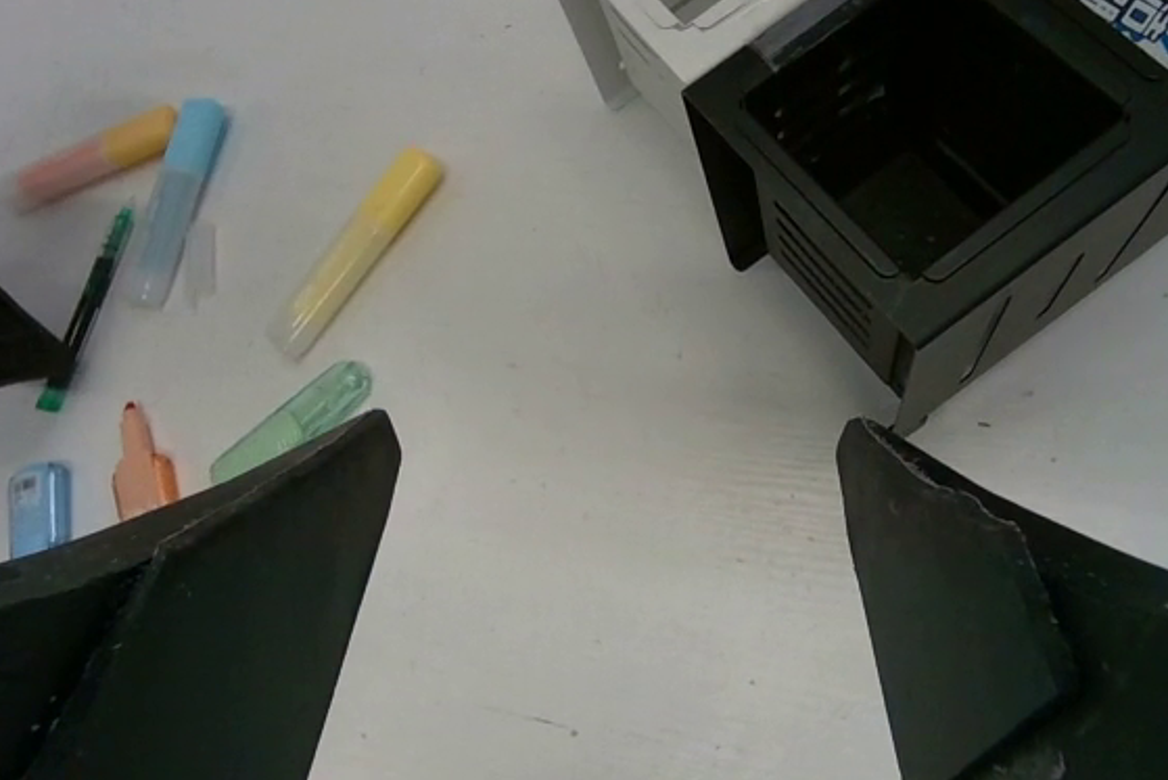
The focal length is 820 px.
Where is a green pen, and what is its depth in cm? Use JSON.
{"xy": [103, 268], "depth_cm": 43.7}
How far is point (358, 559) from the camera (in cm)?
13.1
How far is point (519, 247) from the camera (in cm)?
39.4
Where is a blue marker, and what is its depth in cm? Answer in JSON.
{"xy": [201, 122], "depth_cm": 44.1}
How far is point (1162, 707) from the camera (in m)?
0.06
